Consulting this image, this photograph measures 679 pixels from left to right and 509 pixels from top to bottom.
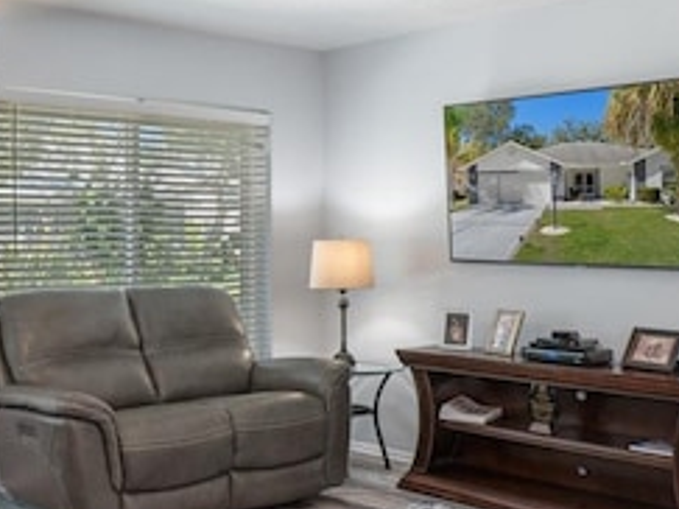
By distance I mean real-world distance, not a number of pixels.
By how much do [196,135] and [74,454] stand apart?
2.25 metres

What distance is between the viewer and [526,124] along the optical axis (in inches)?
203

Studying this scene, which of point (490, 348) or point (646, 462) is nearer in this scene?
point (646, 462)

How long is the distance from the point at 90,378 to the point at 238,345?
92cm

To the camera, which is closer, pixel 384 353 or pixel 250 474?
pixel 250 474

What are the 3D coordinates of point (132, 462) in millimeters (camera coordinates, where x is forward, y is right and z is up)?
(3962, -842, -851)

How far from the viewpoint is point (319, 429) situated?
15.6ft

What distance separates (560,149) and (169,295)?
6.65 feet

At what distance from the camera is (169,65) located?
17.5 ft

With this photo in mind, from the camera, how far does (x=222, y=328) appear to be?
5.15 meters

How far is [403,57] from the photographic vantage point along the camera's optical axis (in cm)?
576

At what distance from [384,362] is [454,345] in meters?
0.62

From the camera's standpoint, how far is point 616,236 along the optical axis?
4.87 m

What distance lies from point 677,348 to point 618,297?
46 cm

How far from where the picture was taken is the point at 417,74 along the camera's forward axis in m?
5.69

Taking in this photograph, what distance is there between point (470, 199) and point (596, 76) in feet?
2.79

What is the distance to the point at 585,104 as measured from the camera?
496cm

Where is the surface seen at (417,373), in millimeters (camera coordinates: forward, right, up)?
(5133, 365, -594)

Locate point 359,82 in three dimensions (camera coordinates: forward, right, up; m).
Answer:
(5.99, 0.09, 1.02)

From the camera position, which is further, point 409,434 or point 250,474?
point 409,434

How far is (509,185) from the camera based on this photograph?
17.1ft
